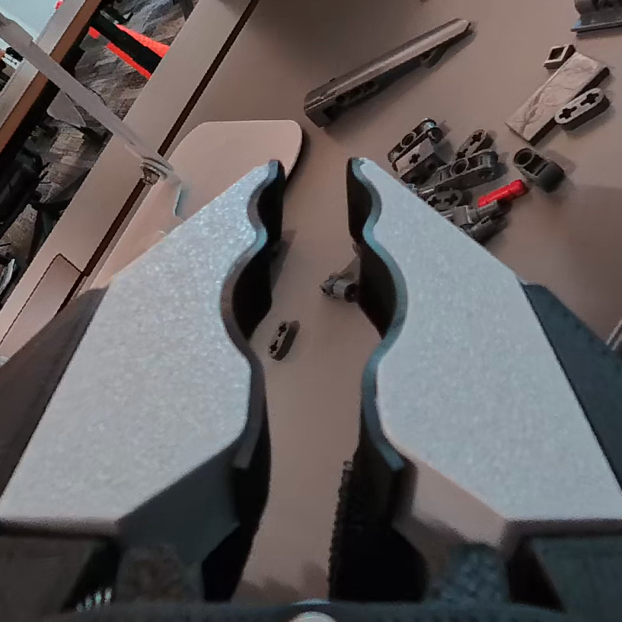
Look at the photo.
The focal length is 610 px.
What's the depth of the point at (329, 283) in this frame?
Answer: about 22.6 centimetres
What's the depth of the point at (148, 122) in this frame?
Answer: about 52.2 centimetres
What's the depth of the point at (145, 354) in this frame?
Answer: about 8.4 centimetres
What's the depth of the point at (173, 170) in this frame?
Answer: about 37.6 centimetres
